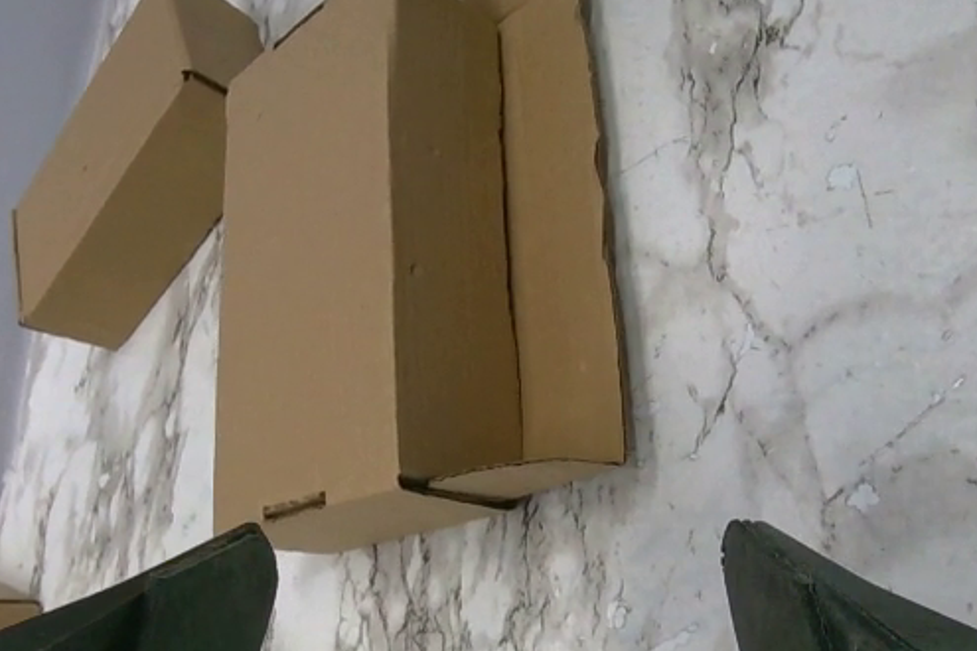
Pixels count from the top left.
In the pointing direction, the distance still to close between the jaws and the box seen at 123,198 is 25 cm.
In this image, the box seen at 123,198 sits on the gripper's left.
